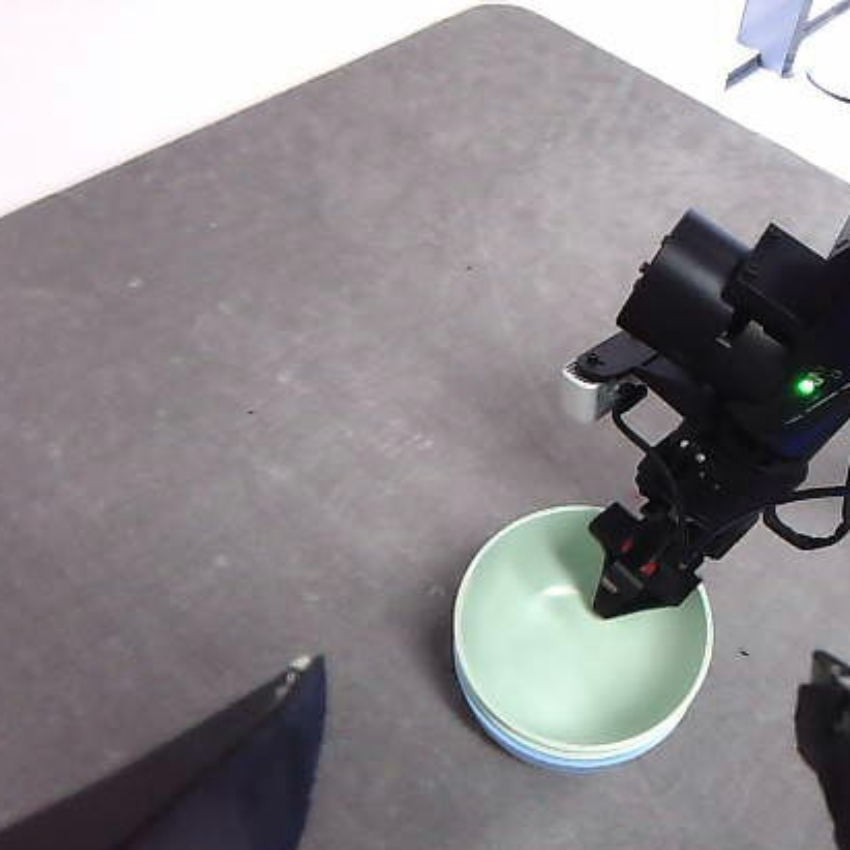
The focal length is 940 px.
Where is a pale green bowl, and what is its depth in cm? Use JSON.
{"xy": [580, 683], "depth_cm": 54.4}
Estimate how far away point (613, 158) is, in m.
0.911
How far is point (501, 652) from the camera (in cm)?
54.5
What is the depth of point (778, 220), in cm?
88.6
